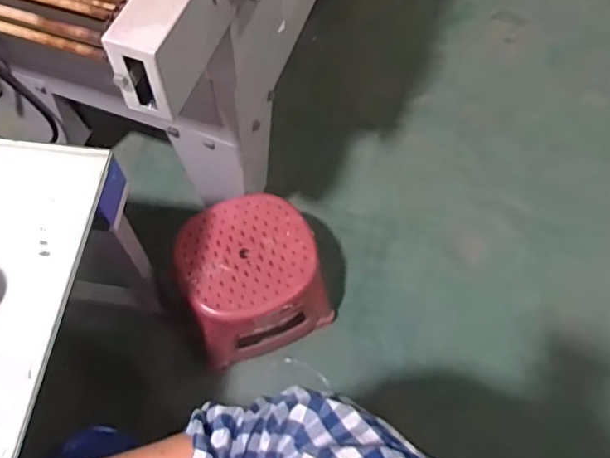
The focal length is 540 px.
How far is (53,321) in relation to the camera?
56.3 cm

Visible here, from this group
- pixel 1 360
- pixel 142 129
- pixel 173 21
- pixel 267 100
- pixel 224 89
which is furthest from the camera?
pixel 142 129

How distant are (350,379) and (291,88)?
85.4cm

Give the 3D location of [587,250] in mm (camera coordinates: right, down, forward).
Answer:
(567, 35, 1210)

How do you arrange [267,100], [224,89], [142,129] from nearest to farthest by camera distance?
[224,89]
[267,100]
[142,129]

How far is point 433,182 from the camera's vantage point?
1.285 metres

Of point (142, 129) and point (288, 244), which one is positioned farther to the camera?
point (142, 129)

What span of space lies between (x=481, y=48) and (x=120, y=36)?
46.18 inches

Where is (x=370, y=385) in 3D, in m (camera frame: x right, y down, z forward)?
(0.119, 0.301, 1.142)

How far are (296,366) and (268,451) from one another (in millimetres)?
805

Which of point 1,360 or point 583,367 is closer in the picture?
point 1,360

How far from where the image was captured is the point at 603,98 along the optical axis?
4.660 ft

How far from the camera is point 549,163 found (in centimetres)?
125.7

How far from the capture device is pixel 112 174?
662mm

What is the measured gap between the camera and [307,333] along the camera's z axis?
3.772 feet

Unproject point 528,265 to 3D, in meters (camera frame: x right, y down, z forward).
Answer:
(0.452, 0.067, 1.211)

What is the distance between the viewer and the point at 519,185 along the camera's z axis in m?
1.264

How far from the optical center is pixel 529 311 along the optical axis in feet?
3.886

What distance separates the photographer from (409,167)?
129.2cm

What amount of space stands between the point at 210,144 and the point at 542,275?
2.440 ft

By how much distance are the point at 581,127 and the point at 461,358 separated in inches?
22.93

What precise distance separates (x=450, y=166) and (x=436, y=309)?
0.344 m

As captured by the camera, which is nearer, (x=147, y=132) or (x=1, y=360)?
(x=1, y=360)
